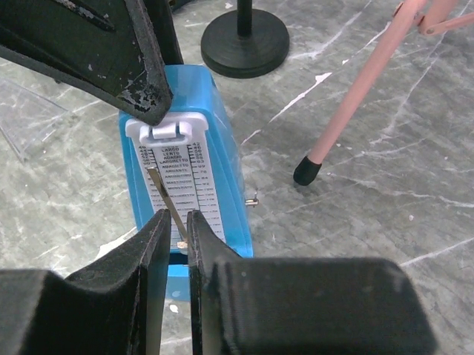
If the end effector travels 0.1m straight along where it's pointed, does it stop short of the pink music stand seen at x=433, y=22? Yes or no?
yes
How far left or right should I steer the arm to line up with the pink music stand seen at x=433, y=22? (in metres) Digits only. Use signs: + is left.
-0.249
